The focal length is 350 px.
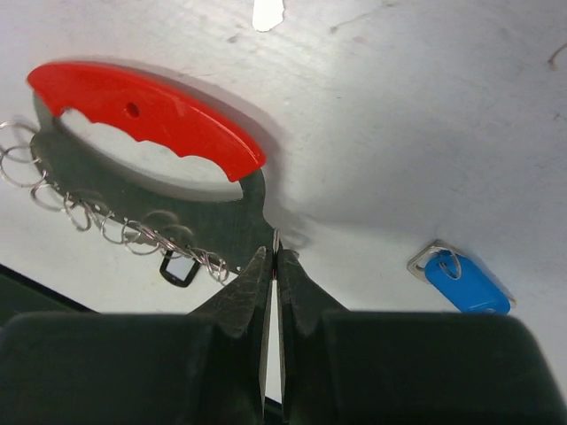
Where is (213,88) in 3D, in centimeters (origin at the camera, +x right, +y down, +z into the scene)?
(-2.7, -4.9, 13.8)

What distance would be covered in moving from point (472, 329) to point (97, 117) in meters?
0.17

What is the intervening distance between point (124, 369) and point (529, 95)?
5.16 inches

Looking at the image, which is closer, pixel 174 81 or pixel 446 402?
pixel 446 402

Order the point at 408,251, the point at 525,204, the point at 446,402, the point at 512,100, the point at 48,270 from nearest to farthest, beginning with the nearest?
the point at 446,402
the point at 512,100
the point at 525,204
the point at 408,251
the point at 48,270

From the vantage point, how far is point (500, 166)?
125 mm

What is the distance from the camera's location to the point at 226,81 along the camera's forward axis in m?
0.14

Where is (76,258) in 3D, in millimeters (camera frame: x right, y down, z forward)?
(-151, 34, 255)

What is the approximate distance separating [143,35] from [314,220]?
4.15 inches

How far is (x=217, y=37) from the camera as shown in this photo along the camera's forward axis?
0.12 metres

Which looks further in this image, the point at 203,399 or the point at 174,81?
the point at 174,81

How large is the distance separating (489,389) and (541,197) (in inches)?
5.05

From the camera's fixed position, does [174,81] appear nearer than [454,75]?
No

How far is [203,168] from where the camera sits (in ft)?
0.54

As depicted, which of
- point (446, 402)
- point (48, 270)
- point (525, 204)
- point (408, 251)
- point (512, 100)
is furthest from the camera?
point (48, 270)

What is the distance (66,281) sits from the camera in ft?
0.93

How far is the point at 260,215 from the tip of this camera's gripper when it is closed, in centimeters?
2.5

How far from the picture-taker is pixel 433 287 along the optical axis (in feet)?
0.56

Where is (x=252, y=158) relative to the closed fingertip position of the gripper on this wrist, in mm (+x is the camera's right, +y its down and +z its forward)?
(-9, -40, -8)

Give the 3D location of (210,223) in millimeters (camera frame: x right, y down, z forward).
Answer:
(-36, 6, 177)

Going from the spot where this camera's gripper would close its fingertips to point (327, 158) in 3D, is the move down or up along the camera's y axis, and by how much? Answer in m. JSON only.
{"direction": "up", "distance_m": 0.040}

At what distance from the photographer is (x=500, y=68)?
10.7cm

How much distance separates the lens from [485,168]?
0.13 metres

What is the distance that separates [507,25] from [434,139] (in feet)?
0.13

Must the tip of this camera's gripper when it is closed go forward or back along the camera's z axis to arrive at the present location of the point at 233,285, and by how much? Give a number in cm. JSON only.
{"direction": "back", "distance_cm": 5.1}

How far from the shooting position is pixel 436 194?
0.459ft

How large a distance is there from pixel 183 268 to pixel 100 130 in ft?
0.31
